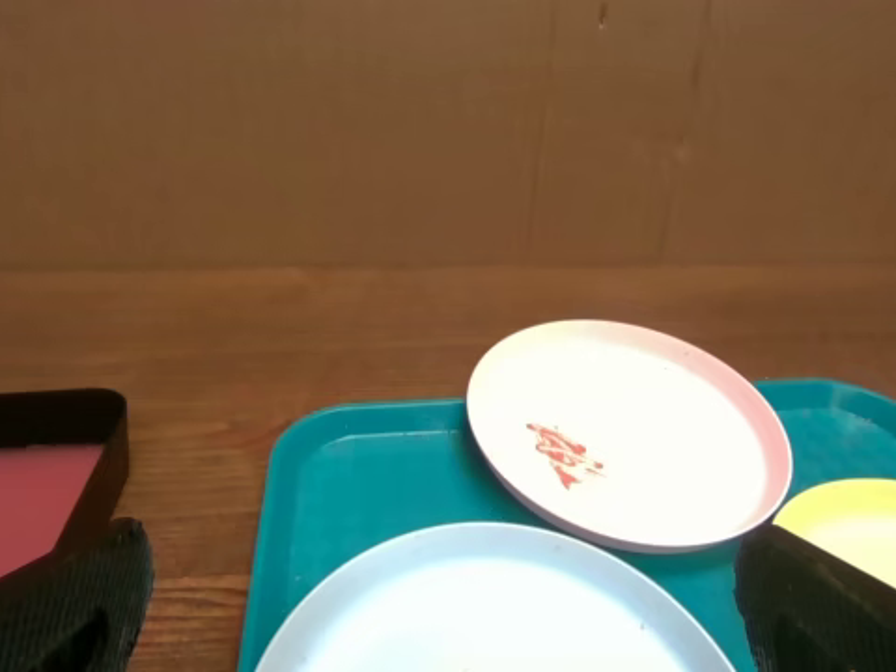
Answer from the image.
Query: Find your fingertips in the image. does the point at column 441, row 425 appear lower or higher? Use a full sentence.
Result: The point at column 441, row 425 is higher in the image.
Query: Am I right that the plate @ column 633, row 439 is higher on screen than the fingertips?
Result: Yes.
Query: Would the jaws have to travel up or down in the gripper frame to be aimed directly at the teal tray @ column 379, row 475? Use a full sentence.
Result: In the end effector's frame, pointing straight at the teal tray @ column 379, row 475 requires the gripper to move down.
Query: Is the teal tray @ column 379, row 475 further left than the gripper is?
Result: Yes
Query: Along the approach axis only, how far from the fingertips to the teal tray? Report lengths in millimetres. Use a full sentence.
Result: The approach depth from the fingertips to the teal tray is about 207 mm.
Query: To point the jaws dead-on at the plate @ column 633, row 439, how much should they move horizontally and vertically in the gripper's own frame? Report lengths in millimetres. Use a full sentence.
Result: The sideways and vertical offset from the gripper's axis to the plate @ column 633, row 439 is 115 mm right and 148 mm down.
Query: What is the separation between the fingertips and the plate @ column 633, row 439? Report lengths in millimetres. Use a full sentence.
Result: The Euclidean distance from the gripper fingertips to the plate @ column 633, row 439 is 302 mm.
